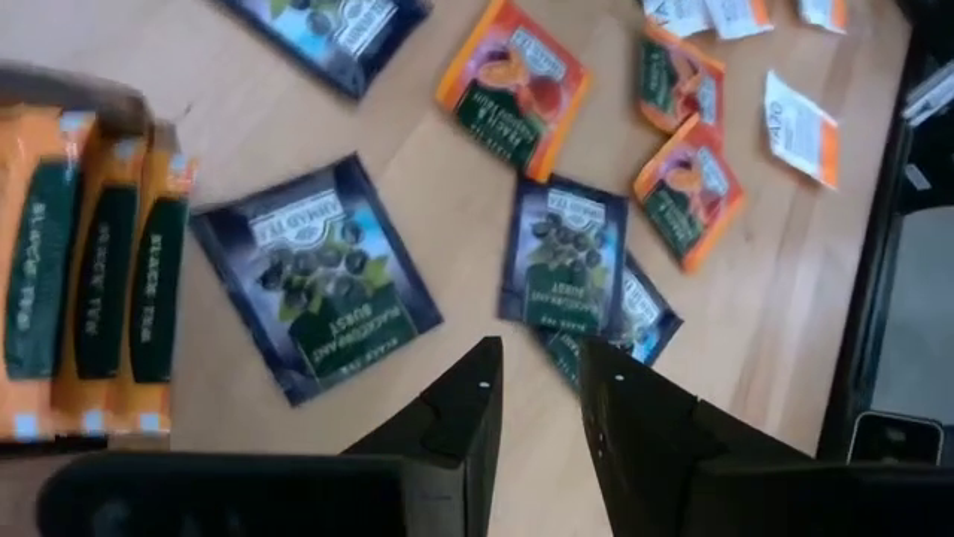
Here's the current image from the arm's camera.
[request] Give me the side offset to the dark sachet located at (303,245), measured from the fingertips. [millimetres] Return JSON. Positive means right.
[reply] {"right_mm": -75}
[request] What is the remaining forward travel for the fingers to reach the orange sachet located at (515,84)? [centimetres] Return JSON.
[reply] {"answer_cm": 15.0}
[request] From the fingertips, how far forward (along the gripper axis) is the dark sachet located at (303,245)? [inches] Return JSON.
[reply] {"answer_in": 2.8}
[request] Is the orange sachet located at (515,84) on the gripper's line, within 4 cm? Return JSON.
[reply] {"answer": false}
